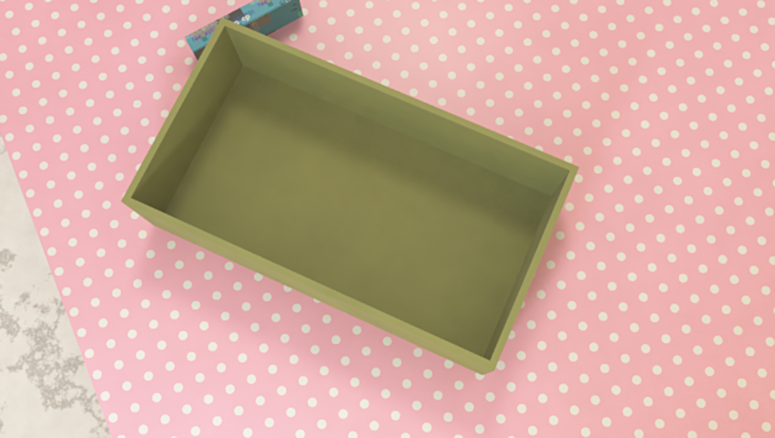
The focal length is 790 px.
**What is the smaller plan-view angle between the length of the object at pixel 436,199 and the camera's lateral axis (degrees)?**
24 deg.

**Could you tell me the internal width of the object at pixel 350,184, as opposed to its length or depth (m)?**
0.133 metres.

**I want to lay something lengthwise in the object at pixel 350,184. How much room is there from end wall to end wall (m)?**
0.252 metres.

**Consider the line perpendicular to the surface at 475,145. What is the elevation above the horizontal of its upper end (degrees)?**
0 deg.

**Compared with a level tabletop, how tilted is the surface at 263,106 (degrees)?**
0 deg.

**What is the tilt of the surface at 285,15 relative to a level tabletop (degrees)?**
90 deg.

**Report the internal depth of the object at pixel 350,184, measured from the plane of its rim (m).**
0.065 metres.

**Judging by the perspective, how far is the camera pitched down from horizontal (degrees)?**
77 deg.

